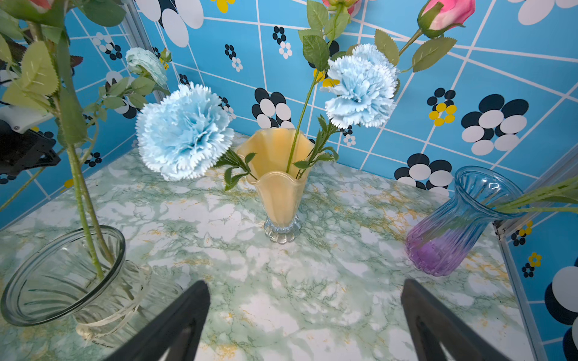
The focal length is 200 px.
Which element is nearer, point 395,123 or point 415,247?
point 415,247

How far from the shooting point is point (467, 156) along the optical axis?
0.530 m

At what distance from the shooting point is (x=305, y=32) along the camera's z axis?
1.294 ft

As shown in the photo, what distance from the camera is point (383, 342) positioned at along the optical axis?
1.187 ft

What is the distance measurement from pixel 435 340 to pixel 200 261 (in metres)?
0.461

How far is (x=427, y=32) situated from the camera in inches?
10.16

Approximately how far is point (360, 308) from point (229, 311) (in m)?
0.250

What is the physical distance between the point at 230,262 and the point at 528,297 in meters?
0.664

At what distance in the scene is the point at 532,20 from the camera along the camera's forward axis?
1.118 feet

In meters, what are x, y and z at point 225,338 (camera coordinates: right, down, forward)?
(-0.129, 0.262, 0.348)

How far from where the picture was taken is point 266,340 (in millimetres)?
351

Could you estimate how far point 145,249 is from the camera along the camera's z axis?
0.443m

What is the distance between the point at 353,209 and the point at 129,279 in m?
0.483

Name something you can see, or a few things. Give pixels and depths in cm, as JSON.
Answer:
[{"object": "blue vase", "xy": [453, 224], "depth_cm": 37.0}, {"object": "yellow vase", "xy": [279, 187], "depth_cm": 32.9}]

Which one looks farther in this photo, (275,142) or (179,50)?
(179,50)

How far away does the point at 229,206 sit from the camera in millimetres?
538

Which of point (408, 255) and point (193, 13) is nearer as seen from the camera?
point (408, 255)

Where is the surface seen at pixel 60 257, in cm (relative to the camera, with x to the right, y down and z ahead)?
(-27.6, 8.7, 23.2)
